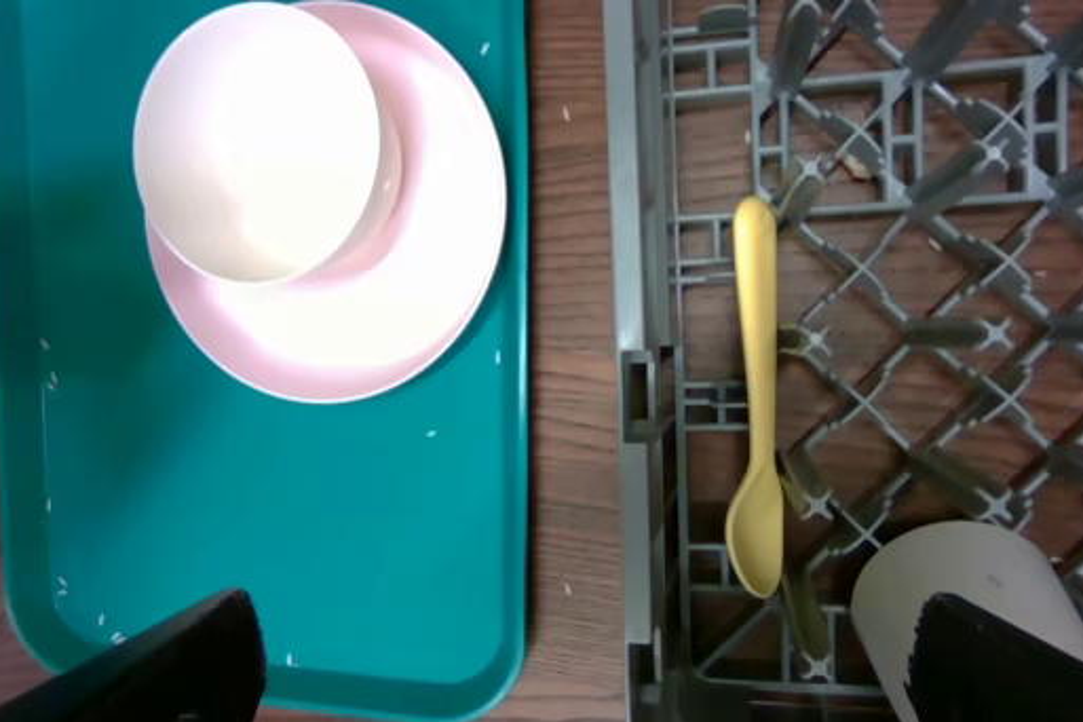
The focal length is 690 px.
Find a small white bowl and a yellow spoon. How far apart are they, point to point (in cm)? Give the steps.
Small white bowl: at (264, 148), depth ≈ 33.9 cm
Yellow spoon: at (756, 503), depth ≈ 26.2 cm
Gap across the image ≈ 27.7 cm
Depth gap = 33.9 - 26.2 = 7.7 cm
Straight-line distance = √(gap across the image² + depth gap²) = √(27.7² + 7.7²) = 28.8 cm
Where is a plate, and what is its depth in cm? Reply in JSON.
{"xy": [330, 336], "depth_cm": 34.1}
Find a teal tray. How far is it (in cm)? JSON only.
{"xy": [191, 486], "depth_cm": 36.6}
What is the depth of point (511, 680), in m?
0.32
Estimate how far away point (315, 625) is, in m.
0.36
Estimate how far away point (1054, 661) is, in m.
0.07
